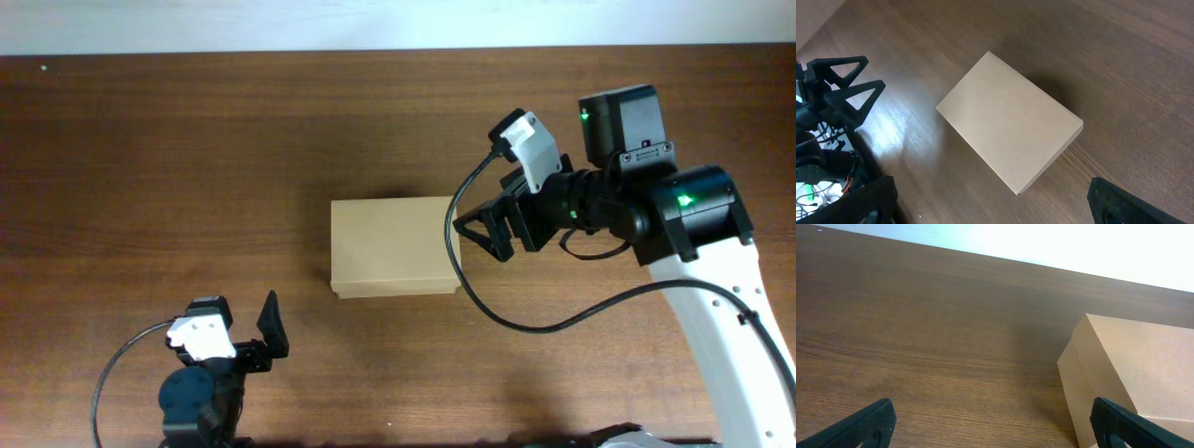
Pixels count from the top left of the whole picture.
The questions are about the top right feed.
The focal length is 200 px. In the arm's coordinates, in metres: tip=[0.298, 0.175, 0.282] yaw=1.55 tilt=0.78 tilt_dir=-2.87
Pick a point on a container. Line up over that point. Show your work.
Container: at (1011, 118)
Spot straight below the gripper: (1032, 179)
Gap right in the picture ≈ -0.027 m
Gap up in the picture ≈ 0.086 m
Picture right, in the arm's axes = (cos(yaw), sin(yaw)) = (cos(1.55), sin(1.55)) = (0.021, 1.000)
Picture up, in the arm's axes = (-sin(yaw), cos(yaw)) = (-1.000, 0.021)
Move = gap right * picture right + gap up * picture up = -0.027 * (0.021, 1.000) + 0.086 * (-1.000, 0.021) = (-0.087, -0.025) m
New position = tip + move = (0.298, 0.175) + (-0.087, -0.025) = (0.211, 0.150) m
Length of the move = sqrt((-0.087)^2 + (-0.025)^2) = 0.091 m
Lined up already (within 0.02 m)? 0.091 >= 0.02, so no
